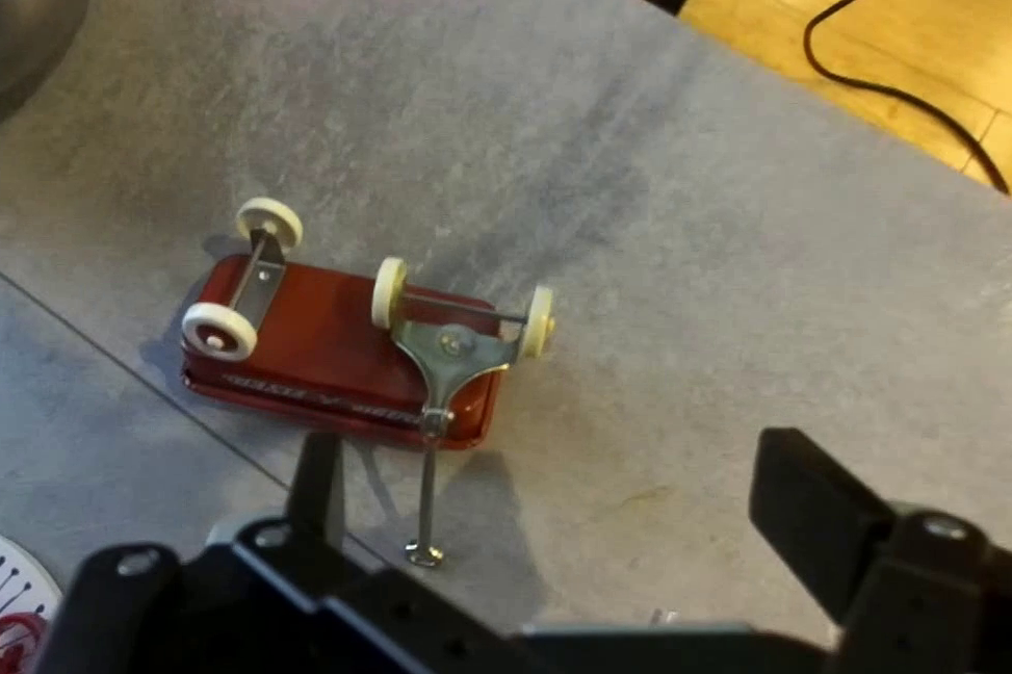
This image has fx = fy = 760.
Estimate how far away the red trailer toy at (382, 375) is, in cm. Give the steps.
Physical span ≈ 9.9 cm
Opposite edges: (202, 284), (488, 429)
Span in pixels = √((488 − 202)² + (429 − 284)²) = 321 px
Depth = focal length × physical span / span in pixels = 760 × 9.9 / 321 = 23.4 cm
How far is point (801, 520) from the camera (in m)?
0.14
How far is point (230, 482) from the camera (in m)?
0.25
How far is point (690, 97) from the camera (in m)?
0.27
